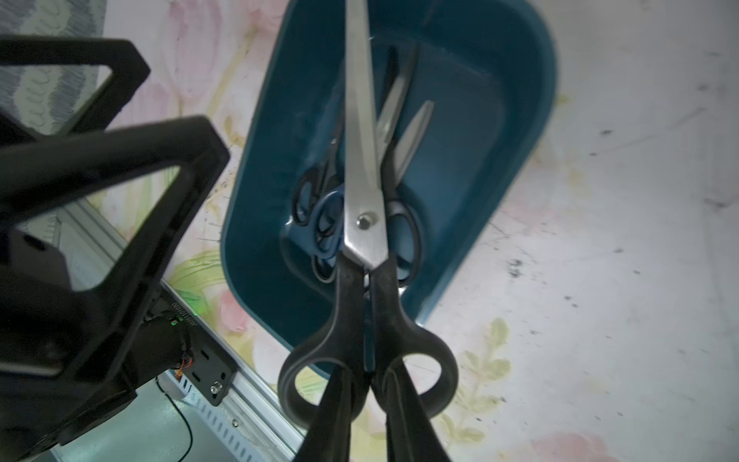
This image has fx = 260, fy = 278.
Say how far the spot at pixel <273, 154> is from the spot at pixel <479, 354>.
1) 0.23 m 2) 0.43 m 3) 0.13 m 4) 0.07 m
1
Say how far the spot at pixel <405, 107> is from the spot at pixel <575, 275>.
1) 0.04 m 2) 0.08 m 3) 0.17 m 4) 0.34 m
3
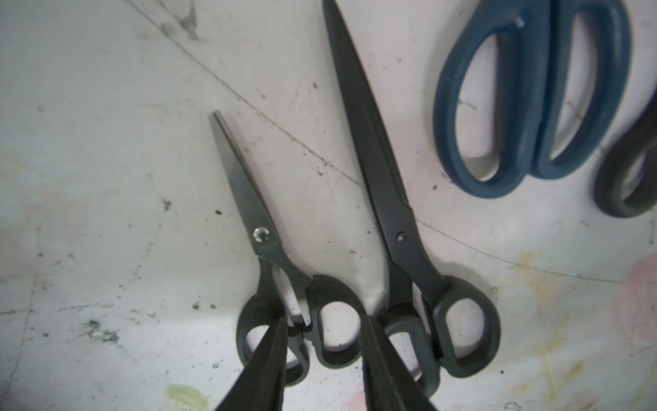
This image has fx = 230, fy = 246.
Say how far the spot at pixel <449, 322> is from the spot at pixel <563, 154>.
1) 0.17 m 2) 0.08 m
2
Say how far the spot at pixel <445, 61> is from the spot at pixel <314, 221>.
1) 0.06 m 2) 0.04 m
1
